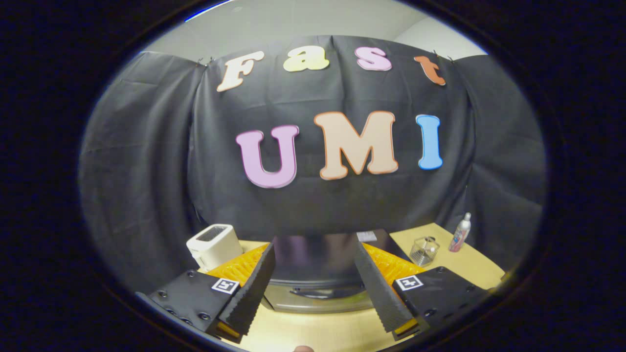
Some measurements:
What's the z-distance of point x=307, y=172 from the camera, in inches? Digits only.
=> 26
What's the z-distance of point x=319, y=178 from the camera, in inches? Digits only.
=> 27
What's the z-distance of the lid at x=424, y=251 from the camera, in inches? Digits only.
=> 16
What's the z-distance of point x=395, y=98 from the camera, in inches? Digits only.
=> 24
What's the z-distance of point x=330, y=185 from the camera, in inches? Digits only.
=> 27
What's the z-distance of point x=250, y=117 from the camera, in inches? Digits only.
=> 25
